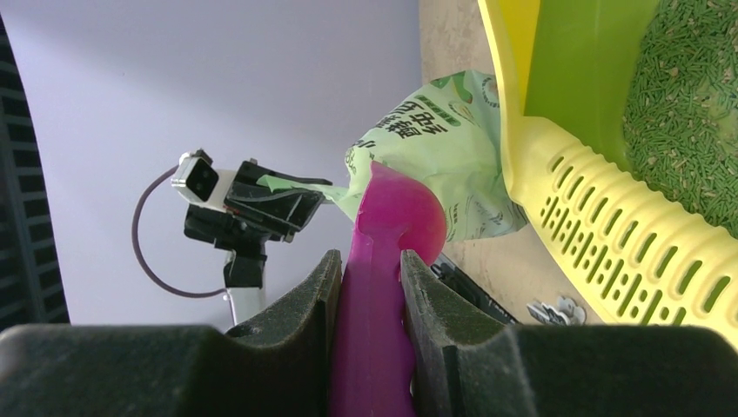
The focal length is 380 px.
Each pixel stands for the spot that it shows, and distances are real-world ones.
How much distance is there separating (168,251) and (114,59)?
458 millimetres

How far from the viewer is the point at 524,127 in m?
0.27

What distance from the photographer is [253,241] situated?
1.809 ft

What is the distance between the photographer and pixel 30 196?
215.2 centimetres

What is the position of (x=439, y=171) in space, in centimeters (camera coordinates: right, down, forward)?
(4.9, -3.4, 29.3)

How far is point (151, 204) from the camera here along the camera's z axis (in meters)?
0.89

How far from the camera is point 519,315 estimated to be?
0.51 m

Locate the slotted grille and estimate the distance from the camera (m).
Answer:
(609, 226), 0.202 m

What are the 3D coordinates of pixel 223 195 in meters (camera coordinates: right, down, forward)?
(-0.189, -0.023, 0.466)

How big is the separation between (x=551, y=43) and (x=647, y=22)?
0.207ft

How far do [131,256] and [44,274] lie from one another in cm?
195.1

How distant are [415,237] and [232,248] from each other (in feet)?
1.42

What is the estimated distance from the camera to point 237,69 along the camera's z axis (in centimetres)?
88.6

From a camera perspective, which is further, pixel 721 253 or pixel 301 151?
pixel 301 151

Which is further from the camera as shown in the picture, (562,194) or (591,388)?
(562,194)

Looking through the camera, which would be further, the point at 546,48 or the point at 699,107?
the point at 546,48

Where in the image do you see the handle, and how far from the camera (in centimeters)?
(374,287), 12.0 centimeters

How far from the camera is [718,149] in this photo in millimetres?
219

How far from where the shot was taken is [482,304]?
617mm
